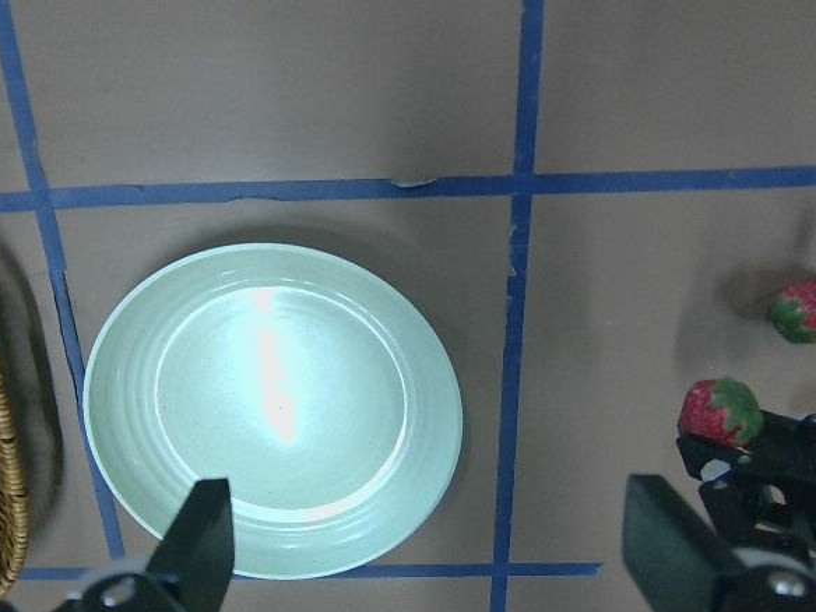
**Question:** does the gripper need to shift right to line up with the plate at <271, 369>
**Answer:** No

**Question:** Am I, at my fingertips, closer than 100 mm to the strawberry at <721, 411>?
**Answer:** No

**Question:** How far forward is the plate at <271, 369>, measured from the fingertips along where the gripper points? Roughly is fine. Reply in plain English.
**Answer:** The axial distance from the jaws to the plate at <271, 369> is 188 mm.

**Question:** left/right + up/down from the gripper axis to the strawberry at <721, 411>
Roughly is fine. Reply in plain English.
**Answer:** Aligning the claw with the strawberry at <721, 411> in the end effector's frame takes 137 mm right and 22 mm down.

